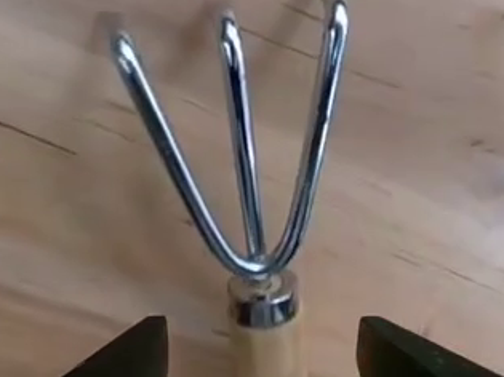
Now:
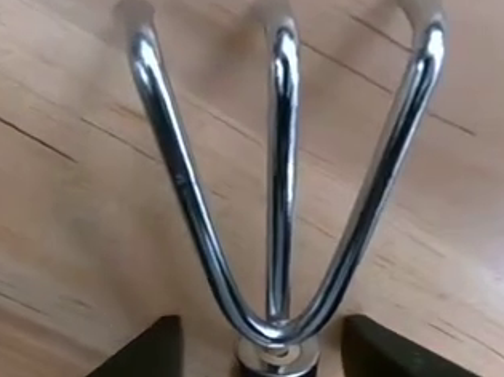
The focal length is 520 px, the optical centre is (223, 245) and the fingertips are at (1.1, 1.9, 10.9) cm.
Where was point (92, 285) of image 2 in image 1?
[100, 259]
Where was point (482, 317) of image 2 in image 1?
[433, 241]
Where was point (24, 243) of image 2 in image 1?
[38, 231]
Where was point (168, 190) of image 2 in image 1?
[153, 166]
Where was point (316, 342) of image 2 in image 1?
[291, 271]
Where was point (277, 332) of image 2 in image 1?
[259, 266]
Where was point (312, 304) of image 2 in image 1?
[283, 239]
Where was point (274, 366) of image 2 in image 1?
[261, 297]
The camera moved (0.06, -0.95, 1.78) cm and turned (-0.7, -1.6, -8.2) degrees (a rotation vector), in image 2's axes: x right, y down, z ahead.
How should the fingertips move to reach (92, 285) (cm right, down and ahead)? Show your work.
Match in image 1: (100, 259)
Lens distortion: small
Corrected for the turn = (100, 259) rotated by (0.7, 1.6, 8.2) degrees = (115, 236)
Parallax in y = 236 − 285 = -49 px
Pixels from centre = 236 − 245 = -9 px
Depth = (focal length × move down − pixels from centre × move ahead) ÷ parallax = (520 × (-0.95) − (-9) × 1.78) ÷ (-49) = (-494 − (-16.02)) ÷ (-49) = -477.98 ÷ (-49) = 9.8 cm
Right of the camera = (x − centre x) × depth ÷ focal length = (92 − 223) × 9.8 ÷ 520 = -2.5 cm
Down from the camera = (y − centre y) × depth ÷ focal length = (285 − 245) × 9.8 ÷ 520 = 0.8 cm
Offset = (right, down, depth) − fingertips = (-2.5, 0.8, 9.8) − (1.1, 1.9, 10.9) = (-3.6, -1.1, -1.1) cm
Between the fingers? maybe
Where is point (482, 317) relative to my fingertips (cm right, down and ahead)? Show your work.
Match in image 1: (433, 241)
Lens distortion: small
Corrected for the turn = (433, 241) rotated by (0.7, 1.6, 8.2) degrees = (449, 266)
Parallax in y = 266 − 317 = -51 px
Pixels from centre = 266 − 245 = 21 px
Depth = (focal length × move down − pixels from centre × move ahead) ÷ parallax = (520 × (-0.95) − 21 × 1.78) ÷ (-51) = (-494 − 37.38) ÷ (-51) = -531.38 ÷ (-51) = 10.4 cm
Right of the camera = (x − centre x) × depth ÷ focal length = (482 − 223) × 10.4 ÷ 520 = 5.2 cm
Down from the camera = (y − centre y) × depth ÷ focal length = (317 − 245) × 10.4 ÷ 520 = 1.4 cm
Offset = (right, down, depth) − fingertips = (5.2, 1.4, 10.4) − (1.1, 1.9, 10.9) = (4.1, -0.5, -0.5) cm
Between the fingers? maybe
